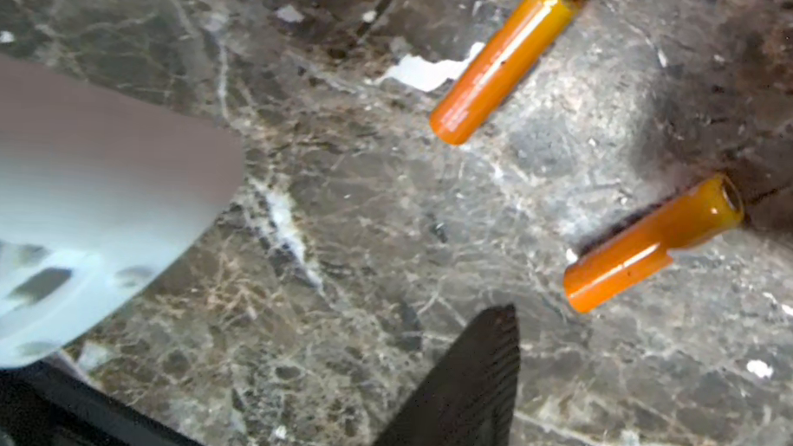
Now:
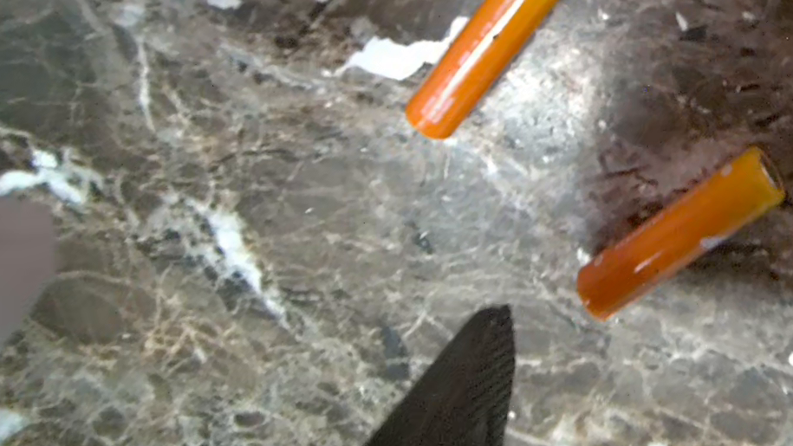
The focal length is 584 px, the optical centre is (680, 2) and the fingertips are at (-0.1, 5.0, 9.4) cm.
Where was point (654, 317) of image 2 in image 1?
[631, 316]
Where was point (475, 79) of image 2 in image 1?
[487, 96]
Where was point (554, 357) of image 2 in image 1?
[543, 343]
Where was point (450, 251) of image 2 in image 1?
[460, 242]
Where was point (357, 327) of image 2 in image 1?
[380, 301]
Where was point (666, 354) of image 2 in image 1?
[639, 350]
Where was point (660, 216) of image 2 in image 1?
[637, 226]
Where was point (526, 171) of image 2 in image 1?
[527, 178]
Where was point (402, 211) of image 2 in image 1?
[423, 204]
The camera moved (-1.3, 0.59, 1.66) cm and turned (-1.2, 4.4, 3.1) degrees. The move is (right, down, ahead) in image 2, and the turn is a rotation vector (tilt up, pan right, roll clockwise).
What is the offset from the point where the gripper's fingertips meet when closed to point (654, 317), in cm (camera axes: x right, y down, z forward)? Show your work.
In image 1: (631, 316)
Lens distortion: small
With the camera's turn undone = (631, 316) rotated by (1.2, -4.4, -3.1) degrees = (603, 306)
Disparity in x = 603 − 654 = -51 px
Pixels from centre = 603 − 680 = -77 px
Depth = (focal length × move right − pixels from centre × move ahead) / disparity = (584 × (-1.3) − (-77) × 1.66) / (-51) = (-759.2 − (-127.82)) / (-51) = -631.38 / (-51) = 12.4 cm
Right of the camera ≈ -0.6 cm
Down from the camera ≈ 6.3 cm
From the fingertips = (right, down, depth) − fingertips = (-0.6, 6.3, 12.4) − (-0.1, 5.0, 9.4) = (-0.5, 1.3, 3.0) cm
Between the fingers? no
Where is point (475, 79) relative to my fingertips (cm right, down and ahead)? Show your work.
In image 1: (487, 96)
Lens distortion: small
With the camera's turn undone = (487, 96) rotated by (1.2, -4.4, -3.1) degrees = (442, 98)
Disparity in x = 442 − 475 = -33 px
Pixels from centre = 442 − 680 = -238 px
Depth = (focal length × move right − pixels from centre × move ahead) / disparity = (584 × (-1.3) − (-238) × 1.66) / (-33) = (-759.2 − (-395.08)) / (-33) = -364.12 / (-33) = 11.0 cm
Right of the camera = (x − centre x) × depth / focal length = (475 − 680) × 11.0 / 584 = -3.9 cm
Down from the camera = (y − centre y) × depth / focal length = (79 − 2) × 11.0 / 584 = 1.5 cm
From the fingertips = (right, down, depth) − fingertips = (-3.9, 1.5, 11.0) − (-0.1, 5.0, 9.4) = (-3.8, -3.5, 1.6) cm
Between the fingers? no
